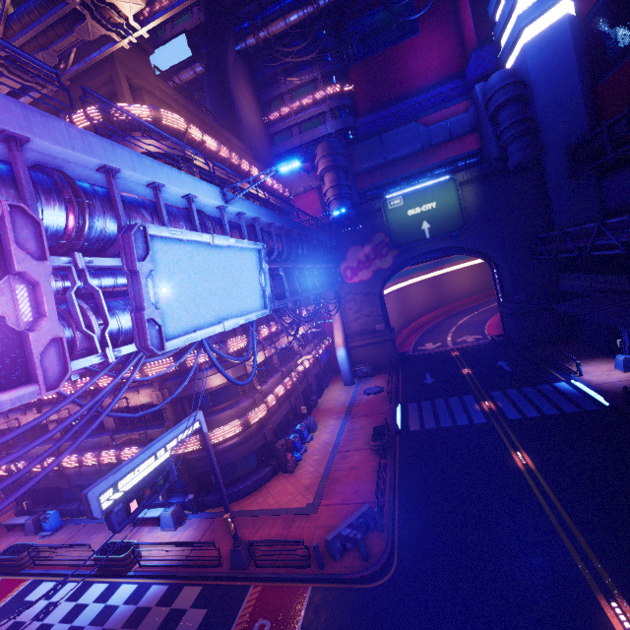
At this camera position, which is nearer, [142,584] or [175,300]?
[175,300]

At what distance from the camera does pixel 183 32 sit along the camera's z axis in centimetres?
4053

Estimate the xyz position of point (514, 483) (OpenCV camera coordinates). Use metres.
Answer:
(9.44, 8.00, 14.92)

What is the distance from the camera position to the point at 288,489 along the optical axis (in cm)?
1867

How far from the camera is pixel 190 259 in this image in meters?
9.09

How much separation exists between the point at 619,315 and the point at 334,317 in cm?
2356

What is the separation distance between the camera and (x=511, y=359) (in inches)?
1184

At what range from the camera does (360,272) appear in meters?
35.9

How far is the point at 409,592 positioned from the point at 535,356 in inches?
1006

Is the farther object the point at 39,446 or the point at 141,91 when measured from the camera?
the point at 39,446

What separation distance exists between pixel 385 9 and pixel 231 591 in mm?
59358

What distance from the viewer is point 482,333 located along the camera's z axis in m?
41.6

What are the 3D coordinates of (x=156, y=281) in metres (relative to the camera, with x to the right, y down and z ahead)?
(-3.90, -0.83, 7.73)

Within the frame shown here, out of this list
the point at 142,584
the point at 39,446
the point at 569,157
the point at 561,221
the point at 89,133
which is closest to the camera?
the point at 89,133

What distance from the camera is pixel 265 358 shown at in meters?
23.9

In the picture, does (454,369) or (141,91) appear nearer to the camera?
(141,91)

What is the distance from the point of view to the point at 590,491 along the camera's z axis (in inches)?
528

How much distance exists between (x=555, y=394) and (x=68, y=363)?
27029 millimetres

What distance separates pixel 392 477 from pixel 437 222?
25329 mm

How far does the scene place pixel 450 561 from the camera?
39.3 ft

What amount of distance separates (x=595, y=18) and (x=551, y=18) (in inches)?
147

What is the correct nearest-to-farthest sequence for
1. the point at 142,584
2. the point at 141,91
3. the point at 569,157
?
the point at 142,584 < the point at 141,91 < the point at 569,157

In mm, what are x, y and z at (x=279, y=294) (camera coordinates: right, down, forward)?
(-2087, -1172, 18297)
